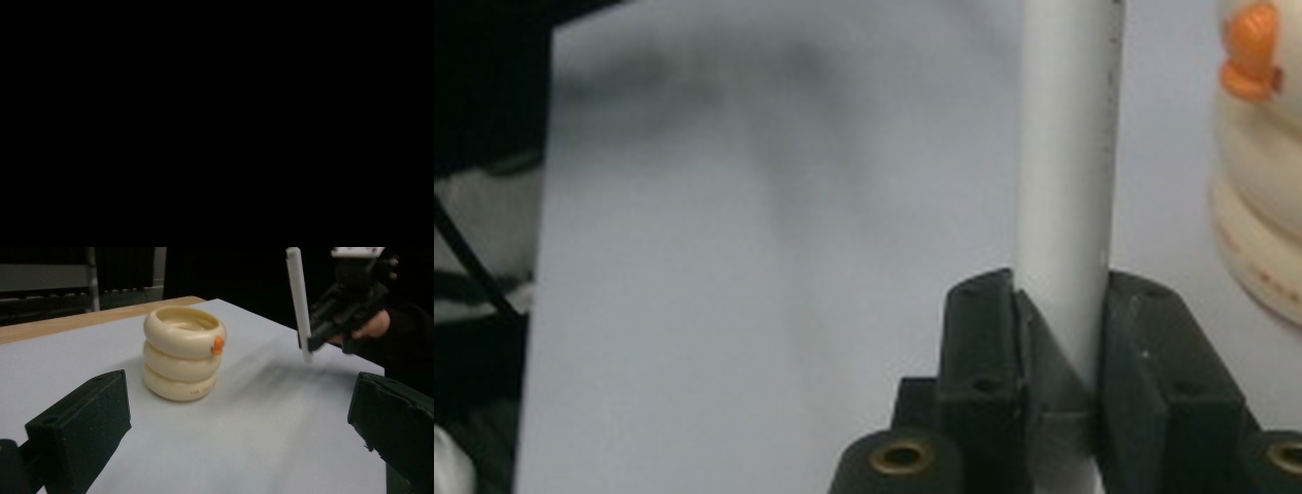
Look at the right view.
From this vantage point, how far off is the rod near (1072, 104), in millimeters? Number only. 76
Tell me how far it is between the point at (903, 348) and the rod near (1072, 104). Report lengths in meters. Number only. 0.179
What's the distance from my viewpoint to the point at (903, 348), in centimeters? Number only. 24.9
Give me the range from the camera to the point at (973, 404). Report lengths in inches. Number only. 2.8
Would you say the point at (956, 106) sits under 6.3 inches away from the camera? no
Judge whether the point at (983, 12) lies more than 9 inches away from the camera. yes
